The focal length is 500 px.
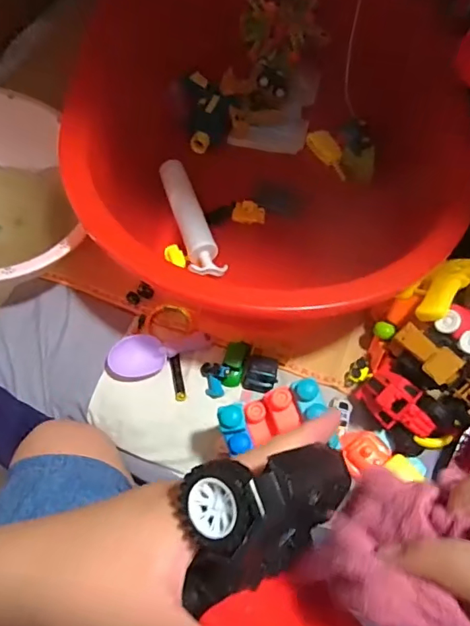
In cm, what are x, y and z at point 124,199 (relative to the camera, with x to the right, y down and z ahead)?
(-15.6, -15.2, 73.5)

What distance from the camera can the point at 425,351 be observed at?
1.996 feet

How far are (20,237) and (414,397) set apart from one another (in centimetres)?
61.4

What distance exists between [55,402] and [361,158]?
0.64 meters

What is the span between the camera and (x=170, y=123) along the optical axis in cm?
93.2

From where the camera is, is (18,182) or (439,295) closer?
(439,295)

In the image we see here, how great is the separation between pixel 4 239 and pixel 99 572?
679 mm

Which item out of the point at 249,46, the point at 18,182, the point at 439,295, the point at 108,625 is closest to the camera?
the point at 108,625

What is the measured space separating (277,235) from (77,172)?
420 millimetres

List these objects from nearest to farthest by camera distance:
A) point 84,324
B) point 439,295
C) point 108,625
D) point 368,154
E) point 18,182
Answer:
point 108,625 < point 439,295 < point 84,324 < point 18,182 < point 368,154

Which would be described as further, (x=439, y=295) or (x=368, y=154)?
(x=368, y=154)

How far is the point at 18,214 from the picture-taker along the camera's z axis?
79.3 cm

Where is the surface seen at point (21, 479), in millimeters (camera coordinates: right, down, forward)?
(-248, 198, 556)

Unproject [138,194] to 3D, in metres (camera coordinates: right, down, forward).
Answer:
(-0.143, -0.167, 0.775)

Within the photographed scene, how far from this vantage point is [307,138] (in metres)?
0.94

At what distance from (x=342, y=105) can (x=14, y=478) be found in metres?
0.86

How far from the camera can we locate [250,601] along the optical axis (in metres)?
0.20

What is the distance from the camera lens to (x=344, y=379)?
26.98 inches

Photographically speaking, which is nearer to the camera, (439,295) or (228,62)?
(439,295)

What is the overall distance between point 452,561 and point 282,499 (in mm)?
64

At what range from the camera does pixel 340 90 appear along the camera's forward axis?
39.89 inches

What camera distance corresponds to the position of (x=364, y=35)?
3.222 feet

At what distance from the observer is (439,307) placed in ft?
2.02
